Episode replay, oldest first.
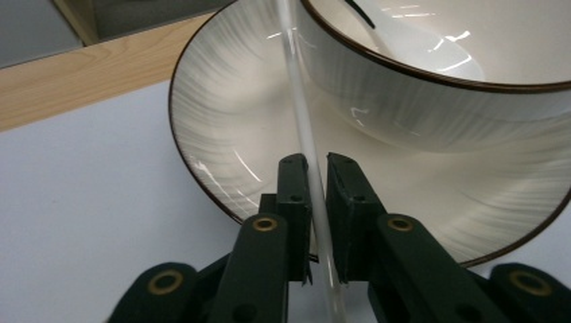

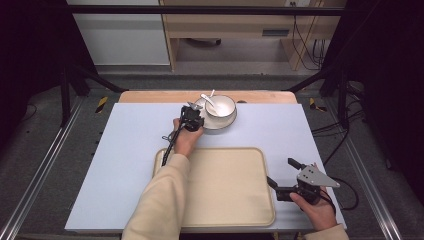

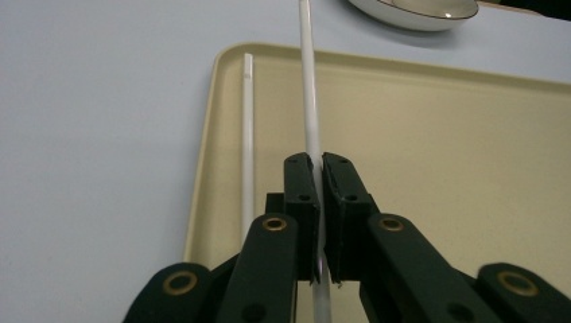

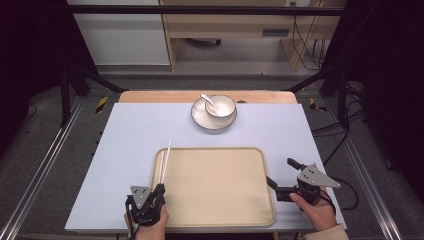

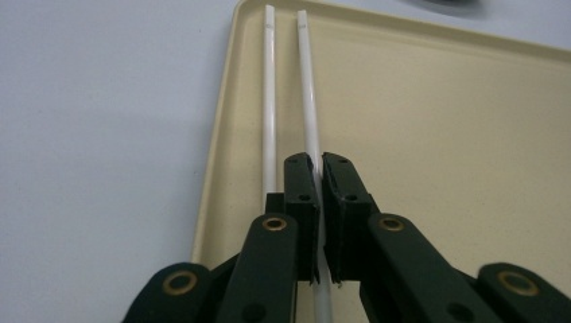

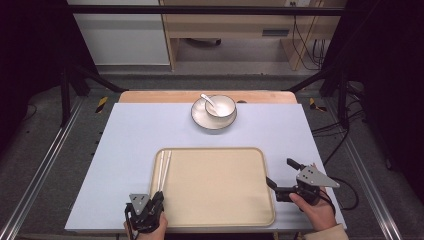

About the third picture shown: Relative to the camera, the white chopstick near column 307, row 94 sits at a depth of 13.7 cm.
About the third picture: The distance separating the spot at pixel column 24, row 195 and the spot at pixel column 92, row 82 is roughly 8.5 cm.
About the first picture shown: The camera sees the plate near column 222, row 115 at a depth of 14.5 cm.
